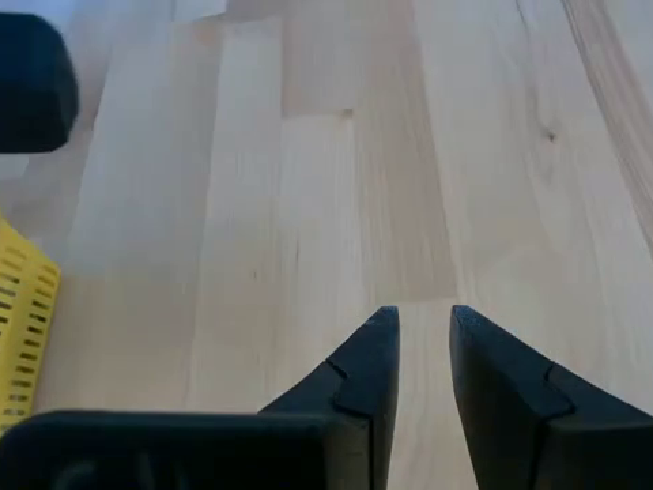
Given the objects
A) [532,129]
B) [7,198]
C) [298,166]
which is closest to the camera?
[532,129]

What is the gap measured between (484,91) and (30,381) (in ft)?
0.987

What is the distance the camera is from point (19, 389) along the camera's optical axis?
0.783 feet

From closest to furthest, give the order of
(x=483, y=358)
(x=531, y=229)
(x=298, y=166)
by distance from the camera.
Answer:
(x=483, y=358) → (x=531, y=229) → (x=298, y=166)

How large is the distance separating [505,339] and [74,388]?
24.4 centimetres

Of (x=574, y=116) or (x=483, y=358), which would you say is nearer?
(x=483, y=358)

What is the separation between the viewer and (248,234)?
0.850 feet

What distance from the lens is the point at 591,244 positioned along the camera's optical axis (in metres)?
0.205

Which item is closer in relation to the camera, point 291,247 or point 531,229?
point 531,229

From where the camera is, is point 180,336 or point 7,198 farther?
point 7,198

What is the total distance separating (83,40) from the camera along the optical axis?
37.7 centimetres

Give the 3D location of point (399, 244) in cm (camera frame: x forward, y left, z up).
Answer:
(23.2, -3.9, 0.0)

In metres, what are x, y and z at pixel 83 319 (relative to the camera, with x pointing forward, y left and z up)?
(0.264, 0.138, -0.042)

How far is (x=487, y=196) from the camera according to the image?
0.754 feet

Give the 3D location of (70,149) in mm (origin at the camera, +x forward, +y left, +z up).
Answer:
(327, 179, 67)

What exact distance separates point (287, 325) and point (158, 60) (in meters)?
0.238

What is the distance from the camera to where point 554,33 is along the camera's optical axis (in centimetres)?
26.3

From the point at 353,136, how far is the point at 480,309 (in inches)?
5.09

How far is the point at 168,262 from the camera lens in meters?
0.266

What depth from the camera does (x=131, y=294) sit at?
0.263 metres

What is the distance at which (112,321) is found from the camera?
25.8cm

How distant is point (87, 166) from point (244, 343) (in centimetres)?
17.9

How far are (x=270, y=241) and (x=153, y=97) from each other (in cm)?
15.7
